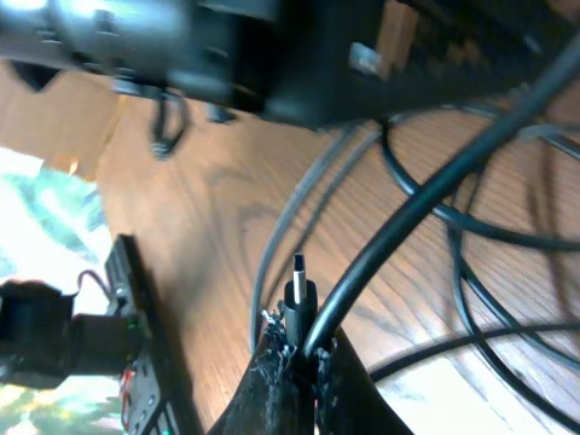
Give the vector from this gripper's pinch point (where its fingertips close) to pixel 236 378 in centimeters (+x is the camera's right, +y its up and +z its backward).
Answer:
(-4.5, -9.9, -23.0)

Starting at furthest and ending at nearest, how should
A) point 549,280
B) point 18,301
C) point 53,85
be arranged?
point 53,85 → point 18,301 → point 549,280

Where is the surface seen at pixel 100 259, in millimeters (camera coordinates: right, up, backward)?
(-465, -103, -965)

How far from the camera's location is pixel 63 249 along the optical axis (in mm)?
916

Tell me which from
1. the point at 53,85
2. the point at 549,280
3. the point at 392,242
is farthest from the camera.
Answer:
the point at 53,85

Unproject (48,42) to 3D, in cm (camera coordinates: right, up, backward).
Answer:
(-7.5, 5.5, -12.1)

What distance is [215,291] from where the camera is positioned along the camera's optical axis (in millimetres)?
380

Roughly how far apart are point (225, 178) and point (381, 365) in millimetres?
262

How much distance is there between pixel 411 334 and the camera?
0.220m

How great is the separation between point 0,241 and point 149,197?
501 millimetres

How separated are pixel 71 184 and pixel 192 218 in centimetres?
56.9

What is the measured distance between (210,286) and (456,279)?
25.0 cm

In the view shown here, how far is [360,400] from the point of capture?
6.3 centimetres

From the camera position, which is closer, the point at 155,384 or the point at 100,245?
the point at 155,384

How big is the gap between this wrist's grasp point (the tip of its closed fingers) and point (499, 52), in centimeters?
10.3

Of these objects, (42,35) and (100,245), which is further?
(100,245)

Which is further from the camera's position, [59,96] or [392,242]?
[59,96]

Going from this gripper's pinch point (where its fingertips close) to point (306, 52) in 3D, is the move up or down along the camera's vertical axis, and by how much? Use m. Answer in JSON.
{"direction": "up", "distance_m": 0.077}

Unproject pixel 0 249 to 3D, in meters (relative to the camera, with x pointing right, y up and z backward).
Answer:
(-0.629, -0.070, -0.847)

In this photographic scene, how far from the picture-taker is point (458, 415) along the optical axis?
191 mm

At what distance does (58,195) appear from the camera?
2.864 feet

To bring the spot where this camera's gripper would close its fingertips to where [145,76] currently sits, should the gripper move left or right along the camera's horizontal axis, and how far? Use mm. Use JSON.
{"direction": "left", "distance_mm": 44}

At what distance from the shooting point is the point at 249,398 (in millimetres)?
66

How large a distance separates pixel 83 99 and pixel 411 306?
797 millimetres

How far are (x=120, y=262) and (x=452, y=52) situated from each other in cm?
51.6

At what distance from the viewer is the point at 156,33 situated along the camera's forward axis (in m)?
0.107

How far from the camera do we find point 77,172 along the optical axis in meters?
0.860
